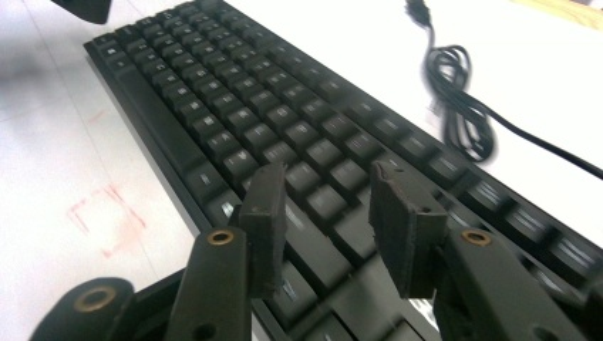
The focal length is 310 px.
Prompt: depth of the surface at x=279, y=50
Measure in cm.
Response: 22.6 cm

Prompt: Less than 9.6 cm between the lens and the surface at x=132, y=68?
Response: no

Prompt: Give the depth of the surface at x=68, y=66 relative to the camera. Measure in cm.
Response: 26.2 cm

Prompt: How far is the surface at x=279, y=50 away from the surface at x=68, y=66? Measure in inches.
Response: 7.3 in

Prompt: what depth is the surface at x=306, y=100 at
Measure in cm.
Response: 19.1 cm

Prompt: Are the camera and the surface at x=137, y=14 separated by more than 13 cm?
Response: yes

